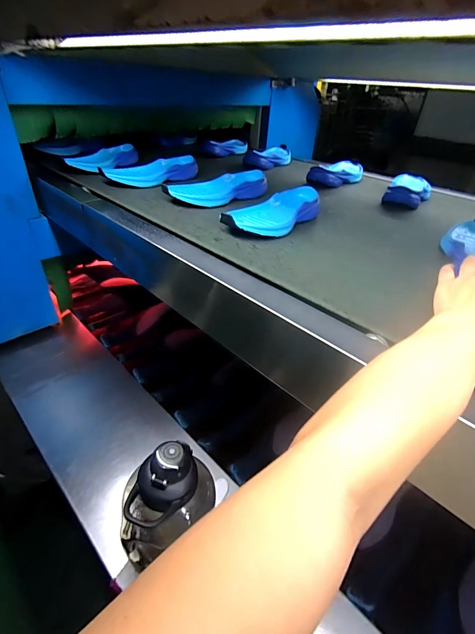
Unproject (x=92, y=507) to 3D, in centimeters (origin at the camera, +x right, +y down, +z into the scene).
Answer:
(-24.6, 32.4, 56.0)

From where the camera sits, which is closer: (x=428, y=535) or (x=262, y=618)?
(x=262, y=618)

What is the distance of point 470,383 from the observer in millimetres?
243

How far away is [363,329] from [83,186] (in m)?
0.653

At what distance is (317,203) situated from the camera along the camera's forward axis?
609 millimetres

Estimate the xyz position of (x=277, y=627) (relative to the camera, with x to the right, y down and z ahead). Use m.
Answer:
(0.017, 0.131, 0.139)

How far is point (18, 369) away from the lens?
0.782 metres

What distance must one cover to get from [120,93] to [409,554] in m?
1.188

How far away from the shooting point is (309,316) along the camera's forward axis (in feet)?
1.154

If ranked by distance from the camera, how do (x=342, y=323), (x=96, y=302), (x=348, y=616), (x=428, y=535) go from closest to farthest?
1. (x=342, y=323)
2. (x=348, y=616)
3. (x=428, y=535)
4. (x=96, y=302)

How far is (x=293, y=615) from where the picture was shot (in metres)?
0.144

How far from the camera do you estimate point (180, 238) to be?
1.629 ft

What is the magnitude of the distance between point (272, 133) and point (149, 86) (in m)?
0.453

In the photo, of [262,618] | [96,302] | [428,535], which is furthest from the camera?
[96,302]

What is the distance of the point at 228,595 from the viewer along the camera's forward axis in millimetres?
140

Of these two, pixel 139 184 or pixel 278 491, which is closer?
pixel 278 491

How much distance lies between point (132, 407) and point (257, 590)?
0.636m

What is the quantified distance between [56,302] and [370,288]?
826 millimetres

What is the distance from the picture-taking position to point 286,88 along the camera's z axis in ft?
3.560

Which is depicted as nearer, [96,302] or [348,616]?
[348,616]

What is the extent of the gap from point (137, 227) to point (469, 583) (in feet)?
2.522

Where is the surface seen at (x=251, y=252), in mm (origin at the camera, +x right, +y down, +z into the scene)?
(20, -94, 479)

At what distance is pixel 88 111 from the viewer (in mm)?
809
